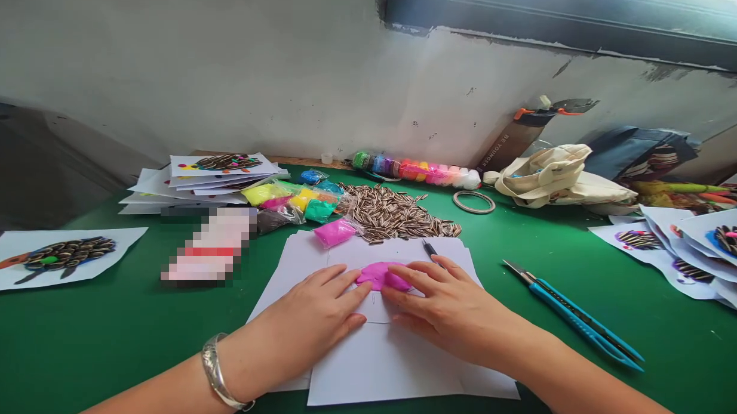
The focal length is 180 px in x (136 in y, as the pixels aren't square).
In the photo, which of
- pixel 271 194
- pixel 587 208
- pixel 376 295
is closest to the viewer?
pixel 376 295

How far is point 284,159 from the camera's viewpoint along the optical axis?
1.627 feet

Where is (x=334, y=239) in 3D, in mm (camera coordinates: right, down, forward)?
(-54, 67, 293)

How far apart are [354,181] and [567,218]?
1.688ft

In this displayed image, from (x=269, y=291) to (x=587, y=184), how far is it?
0.637 metres

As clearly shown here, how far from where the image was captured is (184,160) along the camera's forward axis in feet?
1.059

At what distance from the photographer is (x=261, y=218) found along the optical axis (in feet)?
0.982

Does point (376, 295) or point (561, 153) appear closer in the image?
point (376, 295)

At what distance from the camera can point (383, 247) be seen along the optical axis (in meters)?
0.310

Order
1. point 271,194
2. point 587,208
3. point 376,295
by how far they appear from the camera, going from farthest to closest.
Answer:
1. point 587,208
2. point 271,194
3. point 376,295

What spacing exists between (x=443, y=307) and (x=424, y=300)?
0.020 m

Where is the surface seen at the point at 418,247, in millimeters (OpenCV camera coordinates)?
(84, 90, 314)

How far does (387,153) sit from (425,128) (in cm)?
12.0

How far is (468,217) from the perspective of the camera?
0.391m

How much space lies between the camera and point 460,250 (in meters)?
0.317

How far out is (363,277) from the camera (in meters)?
0.264

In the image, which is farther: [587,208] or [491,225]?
[587,208]

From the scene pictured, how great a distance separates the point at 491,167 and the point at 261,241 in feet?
1.931

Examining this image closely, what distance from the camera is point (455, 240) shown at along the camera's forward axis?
0.334 m

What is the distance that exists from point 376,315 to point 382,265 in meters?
0.079

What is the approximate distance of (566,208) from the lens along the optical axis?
46.6 cm

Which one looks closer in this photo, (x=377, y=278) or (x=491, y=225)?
(x=377, y=278)

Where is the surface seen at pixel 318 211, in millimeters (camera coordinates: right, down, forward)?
(-89, 10, 327)
